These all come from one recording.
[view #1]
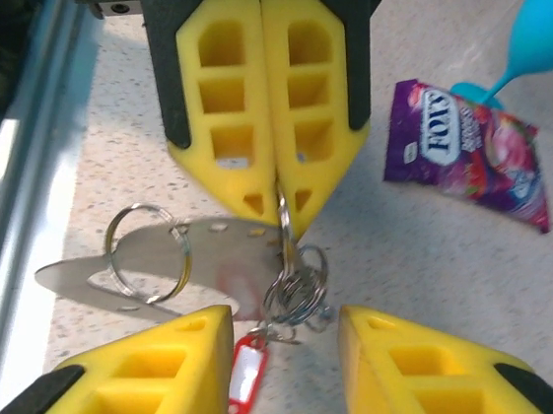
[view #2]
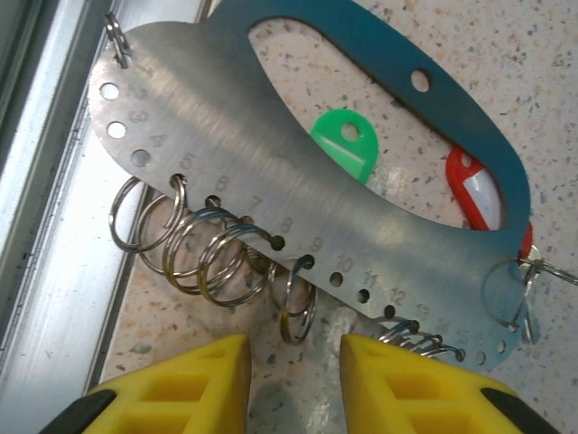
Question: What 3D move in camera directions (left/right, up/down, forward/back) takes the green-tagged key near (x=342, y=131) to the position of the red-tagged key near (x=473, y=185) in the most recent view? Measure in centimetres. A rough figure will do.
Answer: 5 cm to the right; 1 cm down; 2 cm forward

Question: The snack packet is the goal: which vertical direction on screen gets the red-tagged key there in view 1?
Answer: Up

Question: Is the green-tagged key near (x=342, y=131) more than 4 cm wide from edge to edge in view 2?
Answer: No

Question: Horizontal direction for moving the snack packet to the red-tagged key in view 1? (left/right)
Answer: Left

